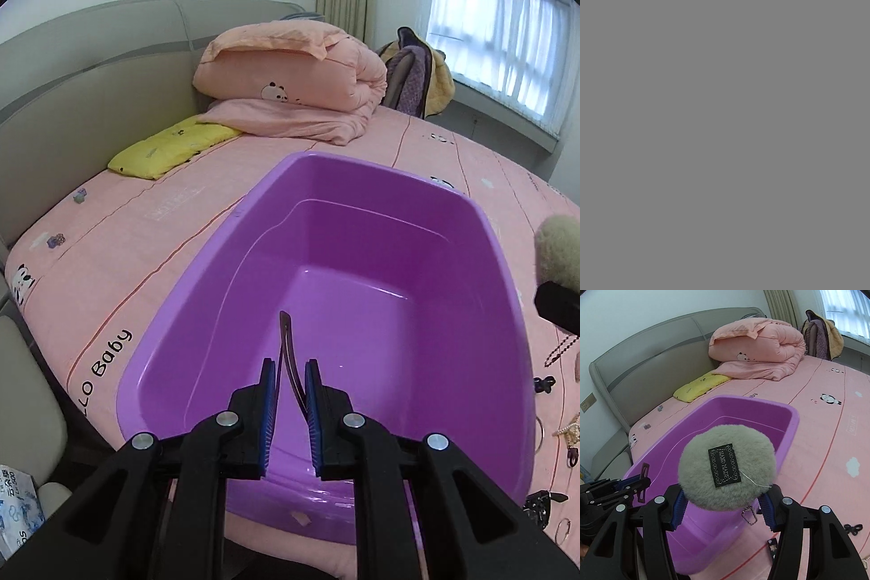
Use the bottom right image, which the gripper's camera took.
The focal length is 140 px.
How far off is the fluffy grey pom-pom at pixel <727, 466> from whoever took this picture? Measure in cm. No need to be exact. 8 cm
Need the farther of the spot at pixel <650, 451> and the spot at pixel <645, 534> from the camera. the spot at pixel <650, 451>
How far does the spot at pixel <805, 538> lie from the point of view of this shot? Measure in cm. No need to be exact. 21 cm
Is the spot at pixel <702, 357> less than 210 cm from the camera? yes
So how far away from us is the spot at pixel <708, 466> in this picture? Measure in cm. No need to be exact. 9 cm
